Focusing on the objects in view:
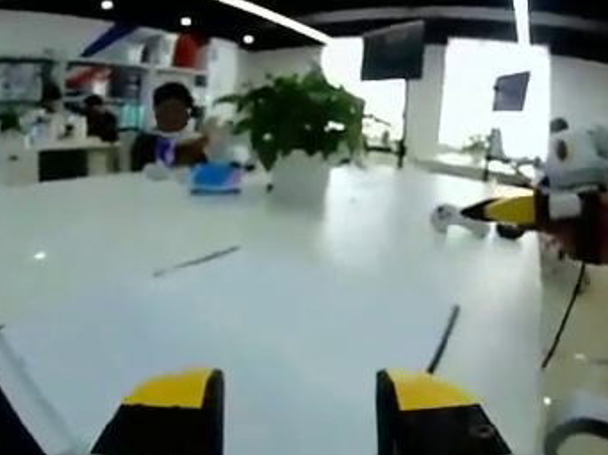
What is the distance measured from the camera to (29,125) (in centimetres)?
244.2

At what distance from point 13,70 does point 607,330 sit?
6322mm

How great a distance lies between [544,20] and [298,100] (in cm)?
469.7

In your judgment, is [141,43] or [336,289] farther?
[141,43]

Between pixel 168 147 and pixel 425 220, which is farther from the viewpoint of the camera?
pixel 168 147

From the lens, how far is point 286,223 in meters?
0.711

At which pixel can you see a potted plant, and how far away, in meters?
(287, 127), 0.794 meters

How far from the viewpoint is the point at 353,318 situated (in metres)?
0.363

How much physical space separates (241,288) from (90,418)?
238 millimetres

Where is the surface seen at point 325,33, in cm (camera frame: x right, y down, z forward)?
(35.6, -307.1, 543.4)

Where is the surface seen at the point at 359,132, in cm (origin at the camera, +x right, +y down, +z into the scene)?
(12.5, -21.1, 82.5)

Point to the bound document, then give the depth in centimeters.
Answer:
(241, 352), 29.0 centimeters

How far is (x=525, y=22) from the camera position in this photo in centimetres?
354.6

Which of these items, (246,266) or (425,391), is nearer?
(425,391)

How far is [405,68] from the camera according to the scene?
201.0 cm

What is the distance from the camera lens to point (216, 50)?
5.757 meters

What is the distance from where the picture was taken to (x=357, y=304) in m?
0.392

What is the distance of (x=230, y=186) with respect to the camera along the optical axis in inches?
37.07
